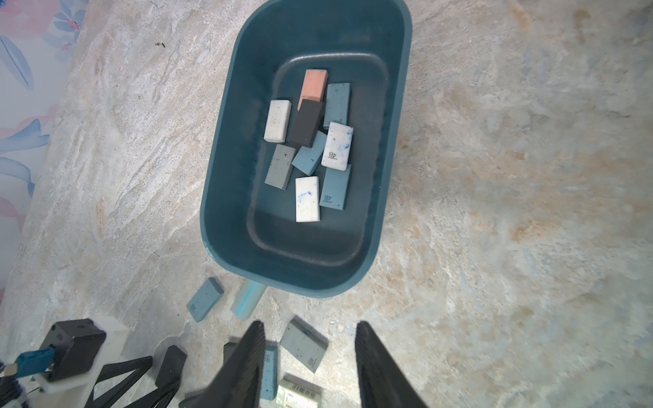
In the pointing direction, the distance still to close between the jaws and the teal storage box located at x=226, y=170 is 15.9 cm.
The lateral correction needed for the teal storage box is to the left.
